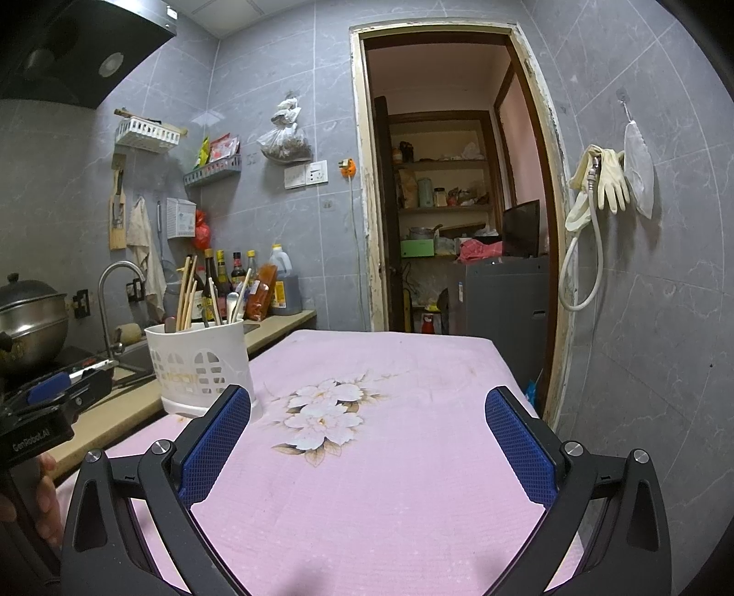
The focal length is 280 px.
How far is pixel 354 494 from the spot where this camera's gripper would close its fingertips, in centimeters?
14.4

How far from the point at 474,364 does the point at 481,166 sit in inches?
81.96

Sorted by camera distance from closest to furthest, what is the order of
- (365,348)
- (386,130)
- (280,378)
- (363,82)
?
1. (280,378)
2. (365,348)
3. (363,82)
4. (386,130)

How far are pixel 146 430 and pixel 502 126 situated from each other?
244.5 centimetres

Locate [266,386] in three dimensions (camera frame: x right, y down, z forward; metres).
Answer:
(-0.157, 0.130, 0.423)

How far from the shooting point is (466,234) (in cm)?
203.4

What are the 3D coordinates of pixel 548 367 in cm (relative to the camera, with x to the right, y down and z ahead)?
(77.1, 25.7, 98.1)

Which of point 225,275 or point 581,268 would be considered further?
point 225,275

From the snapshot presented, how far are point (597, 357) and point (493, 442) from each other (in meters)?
0.88

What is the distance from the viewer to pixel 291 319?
35.62 inches

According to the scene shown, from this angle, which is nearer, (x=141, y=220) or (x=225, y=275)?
(x=141, y=220)

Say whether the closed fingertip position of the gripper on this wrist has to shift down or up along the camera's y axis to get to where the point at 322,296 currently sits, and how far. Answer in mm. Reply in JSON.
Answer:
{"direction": "up", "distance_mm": 72}

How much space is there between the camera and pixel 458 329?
59.12 inches

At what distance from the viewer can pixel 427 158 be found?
2.03 metres

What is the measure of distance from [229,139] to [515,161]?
1.74m

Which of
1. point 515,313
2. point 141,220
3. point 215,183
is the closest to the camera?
point 141,220

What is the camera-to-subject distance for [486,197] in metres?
1.98

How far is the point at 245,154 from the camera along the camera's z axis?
0.99m

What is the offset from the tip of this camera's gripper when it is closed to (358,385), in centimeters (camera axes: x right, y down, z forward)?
(-1.0, 8.3, 28.5)

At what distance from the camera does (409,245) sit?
205.6 centimetres

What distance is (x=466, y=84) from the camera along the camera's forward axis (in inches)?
65.38

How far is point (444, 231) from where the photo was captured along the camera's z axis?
2.07m

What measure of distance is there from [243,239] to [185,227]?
257 mm

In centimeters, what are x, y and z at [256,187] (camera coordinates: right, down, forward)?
(-43.3, -47.7, 100.3)

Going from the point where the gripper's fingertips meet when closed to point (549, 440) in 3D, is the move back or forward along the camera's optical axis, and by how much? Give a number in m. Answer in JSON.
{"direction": "back", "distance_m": 0.062}

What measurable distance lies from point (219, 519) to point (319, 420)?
0.18 metres

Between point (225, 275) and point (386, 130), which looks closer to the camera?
point (225, 275)
